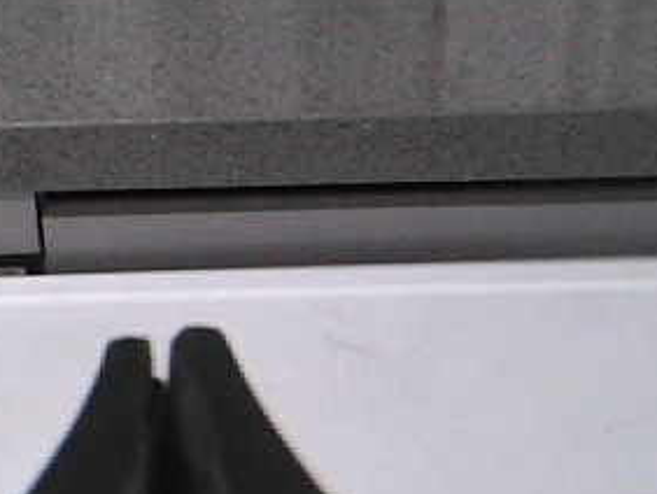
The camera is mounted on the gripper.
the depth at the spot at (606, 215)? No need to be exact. 63 cm
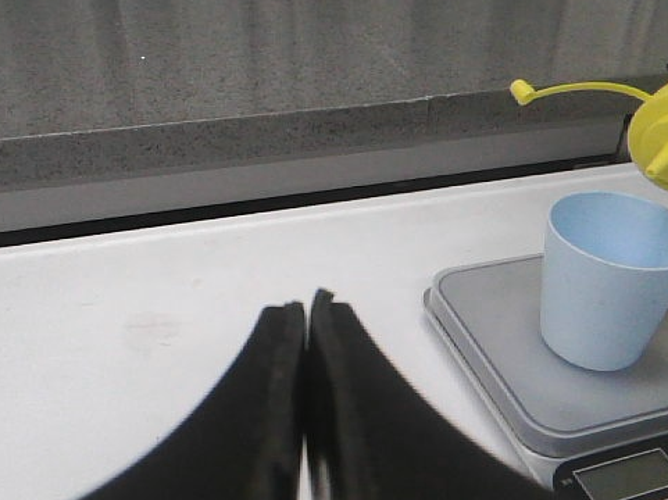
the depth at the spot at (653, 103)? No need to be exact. 38 cm
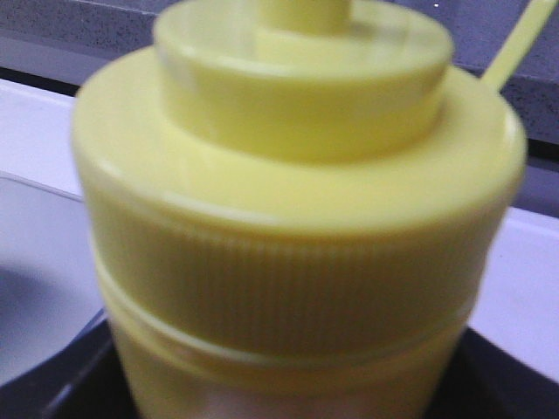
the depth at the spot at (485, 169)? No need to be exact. 10 cm
